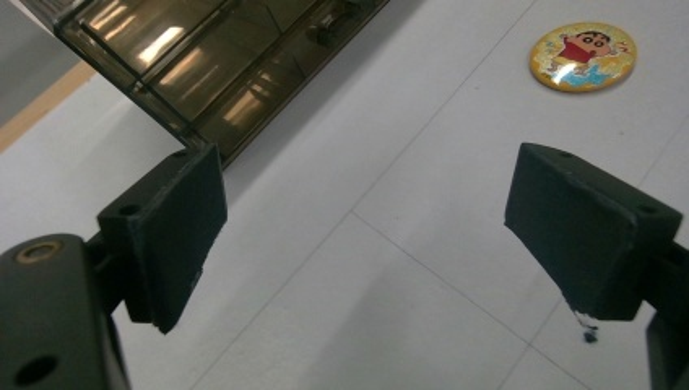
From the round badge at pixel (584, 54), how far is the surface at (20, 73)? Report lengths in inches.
Approx. 22.8 inches.
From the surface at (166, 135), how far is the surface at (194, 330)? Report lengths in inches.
Approx. 5.6 inches.
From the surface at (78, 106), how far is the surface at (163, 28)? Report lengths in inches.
Approx. 8.3 inches.
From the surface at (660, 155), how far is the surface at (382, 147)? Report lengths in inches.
Approx. 4.6 inches.
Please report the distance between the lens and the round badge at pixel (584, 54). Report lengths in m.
Approx. 0.168 meters.
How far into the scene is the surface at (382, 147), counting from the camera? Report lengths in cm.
Approx. 18.6 centimeters.
